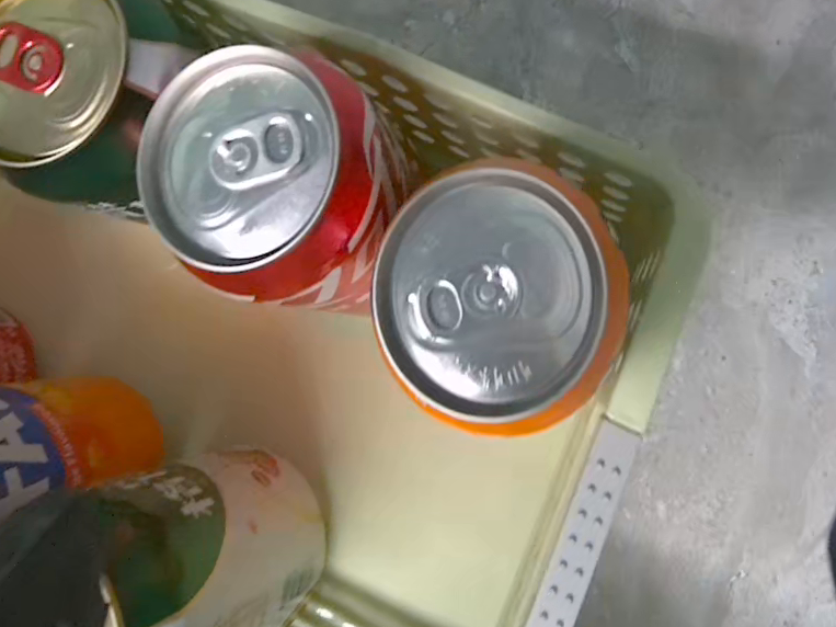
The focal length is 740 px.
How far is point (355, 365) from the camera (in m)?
0.287
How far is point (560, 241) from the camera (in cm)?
17.2
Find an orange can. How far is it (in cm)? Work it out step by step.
Location: (503, 282)
Opposite edges: (431, 181), (569, 416)
Size in pixels = sqrt((569 - 431)**2 + (416 - 181)**2) = 273 px
True size ~ 6.1 cm
Distance from the camera = focal length * true size / size in pixels = 740 * 6.1 / 273 = 16.5 cm
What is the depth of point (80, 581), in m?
0.082
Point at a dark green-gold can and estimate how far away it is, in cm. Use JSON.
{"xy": [65, 40], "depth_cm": 19.9}
